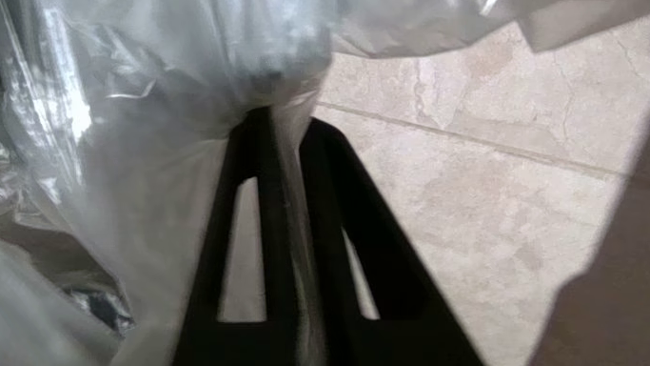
I'd like the distance from the camera to the surface at column 561, row 158. -> Roughly 0.41 meters.
i need the depth for the surface at column 592, row 276 -> Estimated at 0.46 meters.
Find the distance between the surface at column 469, row 300 and the camera. -> 0.51 meters or so.
i need the depth for the surface at column 382, row 139 -> It's roughly 0.44 meters from the lens.
How far does the surface at column 647, row 7 lie from the point of view of this shot? -> Roughly 0.34 meters.
How far from the camera would you say the surface at column 631, row 294 is? -> That's 0.46 meters.
